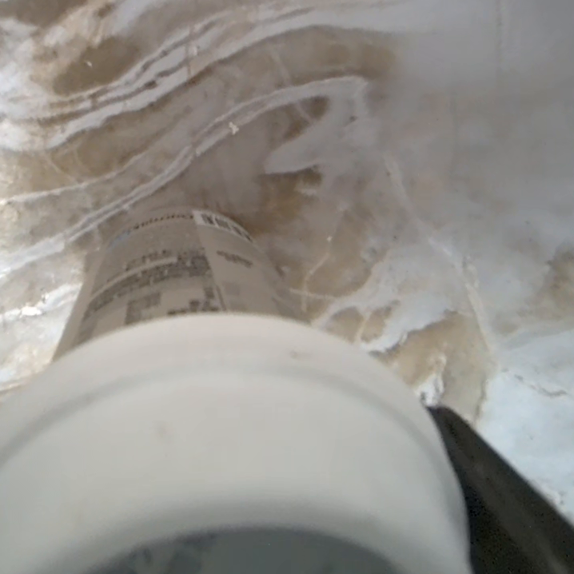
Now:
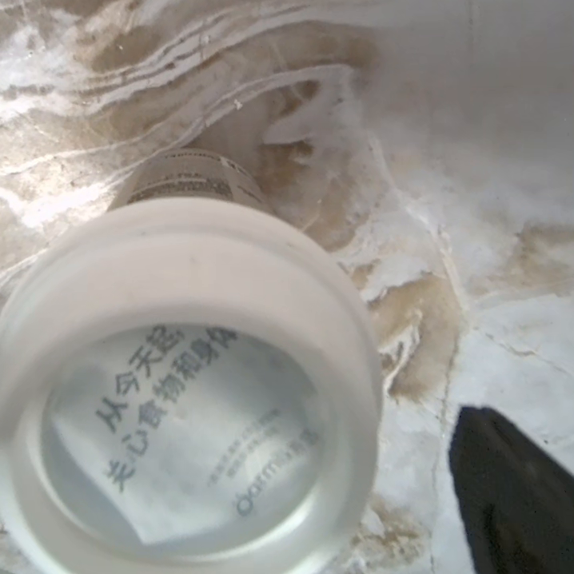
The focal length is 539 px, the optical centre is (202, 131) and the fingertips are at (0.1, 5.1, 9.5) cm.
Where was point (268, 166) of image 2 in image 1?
[270, 200]
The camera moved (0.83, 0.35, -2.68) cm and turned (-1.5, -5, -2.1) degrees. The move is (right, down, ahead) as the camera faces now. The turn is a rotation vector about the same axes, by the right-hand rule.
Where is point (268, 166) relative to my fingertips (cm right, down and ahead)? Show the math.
In image 1: (270, 200)
Lens distortion: small
Without the rotation = (270, 200) rotated by (1.5, 5, 2.1) degrees = (316, 190)
Disparity in x = 316 - 268 = 48 px
Pixels from centre = 316 - 202 = 114 px
Depth = (focal length × move right - pixels from centre × move ahead) / disparity = (539 × 0.83 - 114 × (-2.68)) / 48 = (447.37 - (-305.52)) / 48 = 752.89 / 48 = 15.7 cm
Right of the camera = (x - centre x) × depth / focal length = (268 - 202) × 15.7 / 539 = 1.9 cm
Down from the camera = (y - centre y) × depth / focal length = (166 - 131) × 15.7 / 539 = 1.0 cm
Offset = (right, down, depth) - fingertips = (1.9, 1.0, 15.7) - (0.1, 5.1, 9.5) = (1.8, -4.1, 6.2) cm
Between the fingers? no
